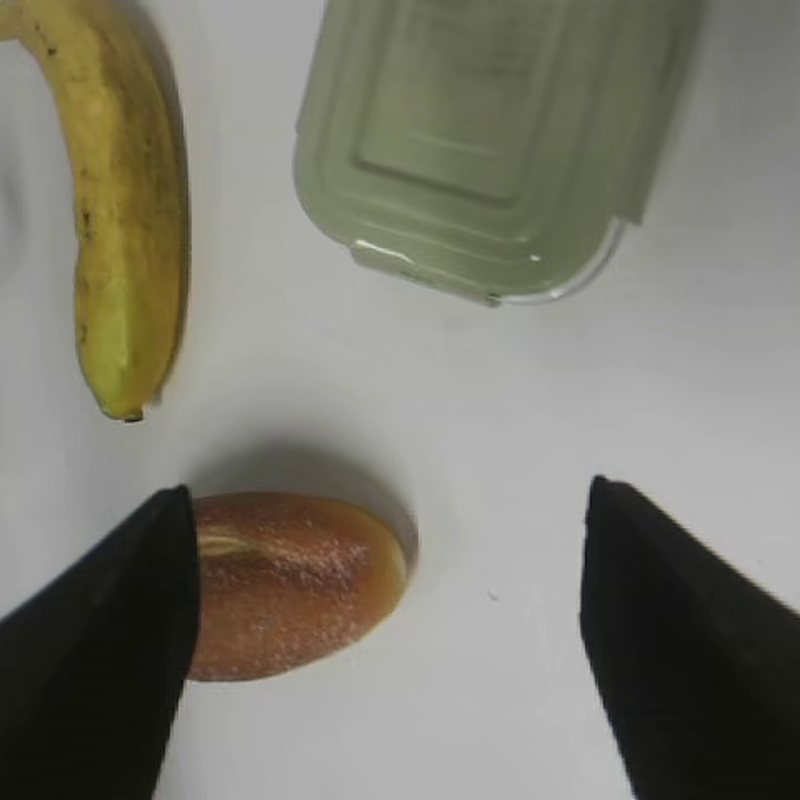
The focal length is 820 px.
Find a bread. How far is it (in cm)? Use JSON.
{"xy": [300, 570], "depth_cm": 27.4}
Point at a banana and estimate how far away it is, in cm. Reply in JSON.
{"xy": [115, 109], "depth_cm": 30.9}
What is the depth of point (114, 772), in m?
0.088
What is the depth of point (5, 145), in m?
0.381
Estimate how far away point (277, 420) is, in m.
0.336
